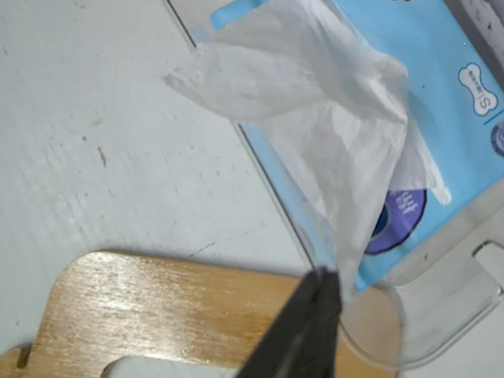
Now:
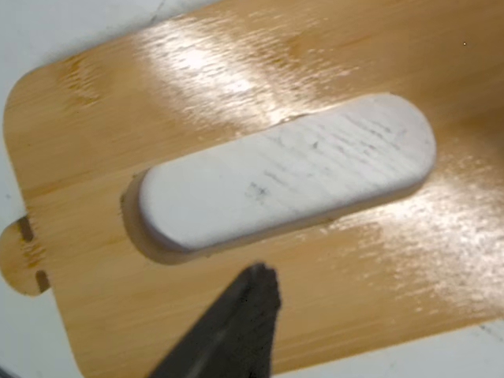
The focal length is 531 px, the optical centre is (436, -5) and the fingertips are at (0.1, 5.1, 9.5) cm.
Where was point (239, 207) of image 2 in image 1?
out of view
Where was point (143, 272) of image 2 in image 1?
out of view
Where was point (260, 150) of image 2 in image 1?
[208, 377]
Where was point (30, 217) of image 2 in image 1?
[33, 350]
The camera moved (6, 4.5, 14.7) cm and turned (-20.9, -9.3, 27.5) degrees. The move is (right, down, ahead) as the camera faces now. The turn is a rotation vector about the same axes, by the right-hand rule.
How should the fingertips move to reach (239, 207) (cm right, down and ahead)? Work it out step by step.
Match in image 1: out of view, so can't triangulate
Estimated depth ≈ 17.5 cm
Right of the camera ≈ -6.5 cm
Down from the camera ≈ 6.5 cm
Offset = (right, down, depth) − fingertips = (-6.5, 6.5, 17.5) − (0.1, 5.1, 9.5) = (-6.6, 1.4, 8.0) cm
If I closed now, would that point be between the fingertips? no
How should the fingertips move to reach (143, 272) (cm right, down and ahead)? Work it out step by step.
Match in image 1: out of view, so can't triangulate
Estimated depth ≈ 17.4 cm
Right of the camera ≈ -9.6 cm
Down from the camera ≈ 8.5 cm
Offset = (right, down, depth) − fingertips = (-9.6, 8.5, 17.4) − (0.1, 5.1, 9.5) = (-9.7, 3.4, 7.9) cm
If I closed now, would that point be between the fingertips? no
